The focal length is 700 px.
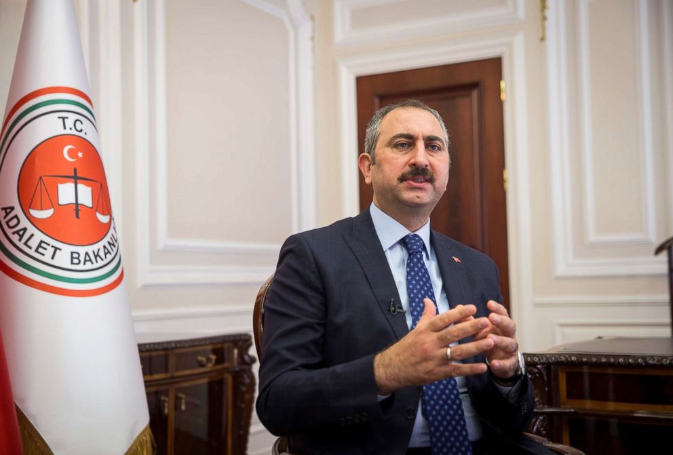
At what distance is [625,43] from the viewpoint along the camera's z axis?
3.85 metres

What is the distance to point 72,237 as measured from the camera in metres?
2.15

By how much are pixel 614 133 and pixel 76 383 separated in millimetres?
3079

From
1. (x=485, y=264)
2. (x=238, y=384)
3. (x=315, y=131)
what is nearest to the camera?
(x=485, y=264)

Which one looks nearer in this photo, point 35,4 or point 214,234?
point 35,4

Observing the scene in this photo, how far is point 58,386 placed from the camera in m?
2.09

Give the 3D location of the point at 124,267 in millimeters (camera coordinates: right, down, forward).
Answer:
(-978, 185, 3211)

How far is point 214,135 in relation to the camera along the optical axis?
383 cm

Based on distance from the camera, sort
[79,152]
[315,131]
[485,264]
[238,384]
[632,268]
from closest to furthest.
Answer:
[485,264], [79,152], [238,384], [632,268], [315,131]

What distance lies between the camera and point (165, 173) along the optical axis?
3.50 m

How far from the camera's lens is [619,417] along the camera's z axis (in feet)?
6.53

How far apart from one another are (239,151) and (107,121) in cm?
97

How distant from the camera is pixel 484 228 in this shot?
422 cm

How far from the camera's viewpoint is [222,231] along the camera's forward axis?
12.6 feet

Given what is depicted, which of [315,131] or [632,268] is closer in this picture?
[632,268]

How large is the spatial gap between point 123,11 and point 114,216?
3.24 ft

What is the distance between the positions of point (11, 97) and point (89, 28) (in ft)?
3.27

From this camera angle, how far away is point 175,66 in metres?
3.62

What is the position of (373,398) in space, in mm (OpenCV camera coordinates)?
(73, 339, 1381)

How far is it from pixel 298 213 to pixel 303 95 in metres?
0.78

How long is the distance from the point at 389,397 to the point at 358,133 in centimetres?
323

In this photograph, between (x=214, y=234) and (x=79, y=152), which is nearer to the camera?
(x=79, y=152)

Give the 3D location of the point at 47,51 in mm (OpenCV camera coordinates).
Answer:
(-931, -567, 2246)
